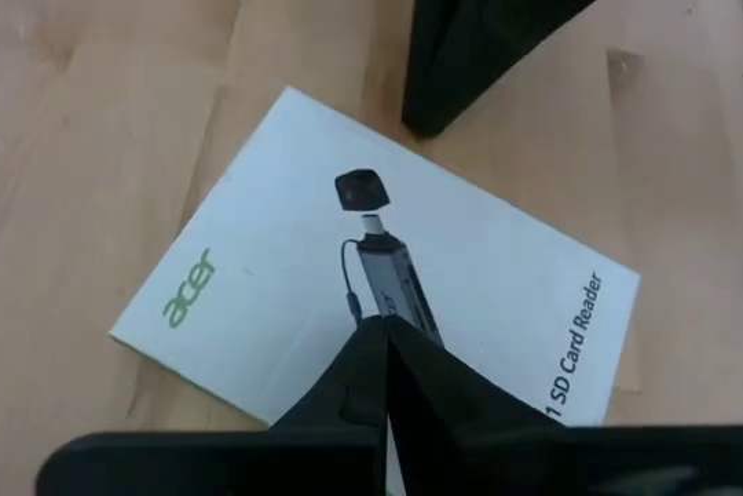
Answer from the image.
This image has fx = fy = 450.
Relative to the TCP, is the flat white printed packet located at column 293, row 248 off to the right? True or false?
false
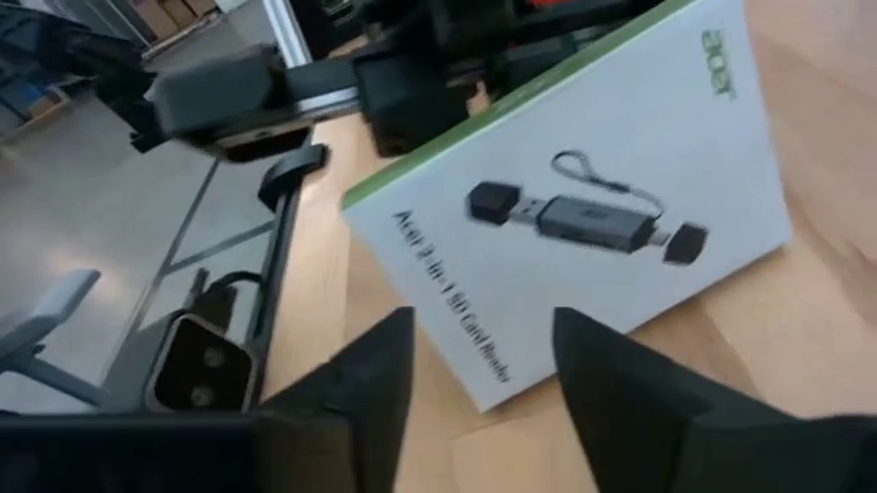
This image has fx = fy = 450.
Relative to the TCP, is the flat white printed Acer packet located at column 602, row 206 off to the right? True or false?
true
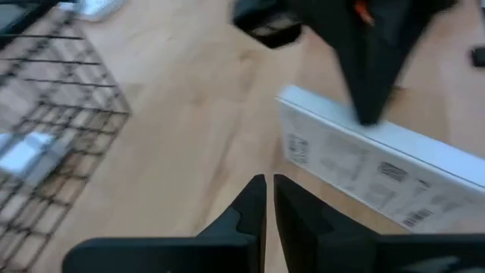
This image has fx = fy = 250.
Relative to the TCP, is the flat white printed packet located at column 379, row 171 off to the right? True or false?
true
